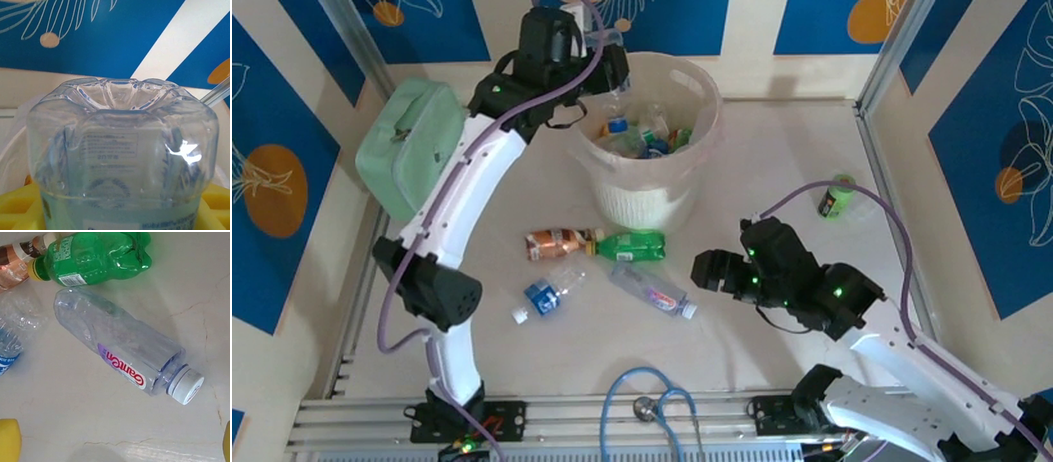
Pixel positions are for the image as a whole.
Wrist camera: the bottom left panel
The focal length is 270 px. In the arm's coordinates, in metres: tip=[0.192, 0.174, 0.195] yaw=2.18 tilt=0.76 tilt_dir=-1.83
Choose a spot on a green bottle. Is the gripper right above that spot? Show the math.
Green bottle: at (96, 256)
Spot straight below the gripper: (224, 388)
Error right in the image ≈ -0.108 m
Error up in the image ≈ 0.130 m
Image right, in the arm's axes = (cos(yaw), sin(yaw)) = (cos(2.18), sin(2.18)) = (-0.572, 0.820)
Image up, in the arm's axes = (-sin(yaw), cos(yaw)) = (-0.820, -0.572)
Move = error right × image right + error up × image up = -0.108 × (-0.572, 0.820) + 0.130 × (-0.820, -0.572) = (-0.045, -0.163) m
Target = tip + move = (0.192, 0.174) + (-0.045, -0.163) = (0.147, 0.011) m
Length of the move = √((-0.045)² + (-0.163)²) = 0.169 m
Lined up (within 0.02 m)? 0.169 ≥ 0.02, so no
